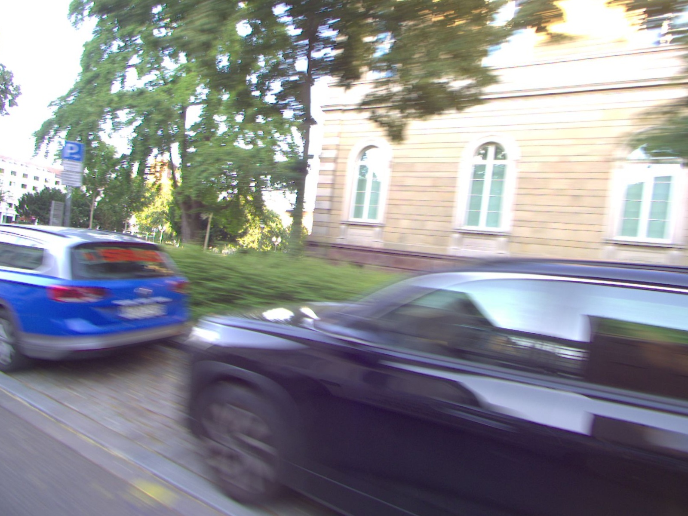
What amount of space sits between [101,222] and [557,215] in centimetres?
4329

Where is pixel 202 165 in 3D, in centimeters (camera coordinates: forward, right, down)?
(1328, -443, -279)

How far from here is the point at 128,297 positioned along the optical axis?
4344mm

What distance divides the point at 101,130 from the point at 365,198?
13.1 m

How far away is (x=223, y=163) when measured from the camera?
43.4ft

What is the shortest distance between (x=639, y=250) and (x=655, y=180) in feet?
40.3

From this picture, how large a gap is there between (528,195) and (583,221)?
80.3 inches

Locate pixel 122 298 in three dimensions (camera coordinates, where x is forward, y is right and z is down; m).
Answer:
(4.28, -2.27, 0.40)

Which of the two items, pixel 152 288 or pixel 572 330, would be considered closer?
pixel 572 330

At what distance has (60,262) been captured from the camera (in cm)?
408

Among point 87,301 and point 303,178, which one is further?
point 303,178

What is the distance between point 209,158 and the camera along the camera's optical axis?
1322 cm

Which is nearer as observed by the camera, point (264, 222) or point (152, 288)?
point (152, 288)

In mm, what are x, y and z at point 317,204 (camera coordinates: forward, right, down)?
(20093, -1269, -2453)

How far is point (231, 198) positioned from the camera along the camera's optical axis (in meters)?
18.7

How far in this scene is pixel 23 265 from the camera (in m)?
4.37

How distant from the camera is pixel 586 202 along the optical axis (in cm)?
1497

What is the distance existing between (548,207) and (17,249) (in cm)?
1557

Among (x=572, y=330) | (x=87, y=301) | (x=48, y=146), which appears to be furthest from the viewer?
(x=48, y=146)

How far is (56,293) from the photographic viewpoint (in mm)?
3980

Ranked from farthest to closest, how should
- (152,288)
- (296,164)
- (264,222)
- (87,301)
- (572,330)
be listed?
(264,222)
(296,164)
(152,288)
(87,301)
(572,330)

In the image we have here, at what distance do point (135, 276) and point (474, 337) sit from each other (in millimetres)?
3461

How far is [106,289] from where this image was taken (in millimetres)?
4179
